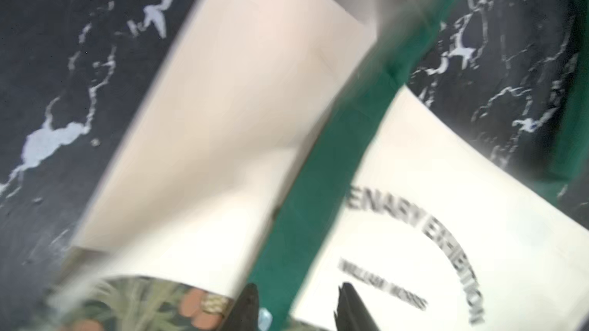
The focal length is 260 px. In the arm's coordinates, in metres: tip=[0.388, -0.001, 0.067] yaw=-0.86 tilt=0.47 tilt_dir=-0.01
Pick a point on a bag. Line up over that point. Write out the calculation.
Bag: at (460, 224)
Spot straight below the gripper: (271, 236)
Offset right in the image ≈ 0.134 m
Offset up in the image ≈ -0.010 m (as if seen from straight overhead; perspective puts the point's pixel above the landing spot)
Image right, in the arm's axes = (cos(yaw), sin(yaw)) = (cos(-0.86), sin(-0.86)) = (0.652, -0.758)
Image up, in the arm's axes = (-sin(yaw), cos(yaw)) = (0.758, 0.652)
Move = offset right × image right + offset up × image up = 0.134 × (0.652, -0.758) + (-0.010) × (0.758, 0.652) = (0.080, -0.108) m
New position = tip + move = (0.388, -0.001) + (0.080, -0.108) = (0.468, -0.109) m
Length of the move = √(0.080² + (-0.108)²) = 0.134 m
Lined up before the move (within 0.02 m)? 0.134 ≥ 0.02, so no
